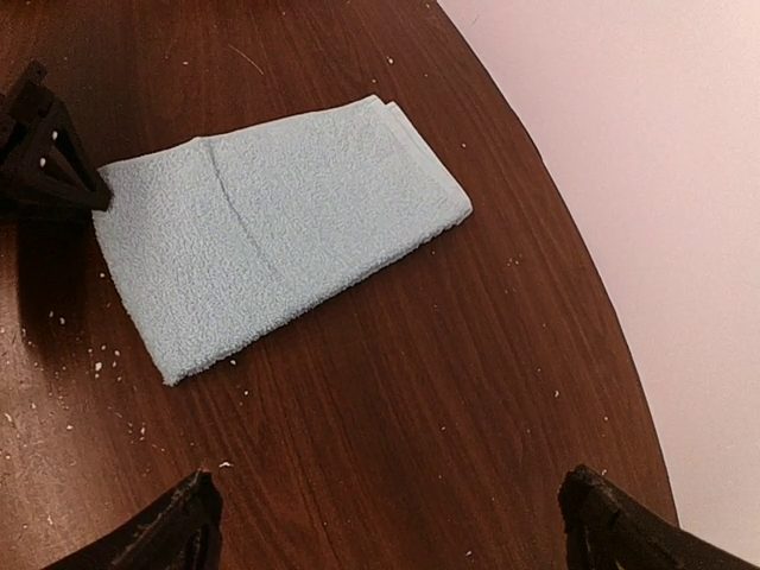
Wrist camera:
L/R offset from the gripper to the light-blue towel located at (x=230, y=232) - Left: 111 mm.
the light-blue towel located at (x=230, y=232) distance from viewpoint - 268 mm.
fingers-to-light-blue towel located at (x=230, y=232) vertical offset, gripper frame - Up: 12 mm.
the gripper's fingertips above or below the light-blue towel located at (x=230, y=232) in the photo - Below.
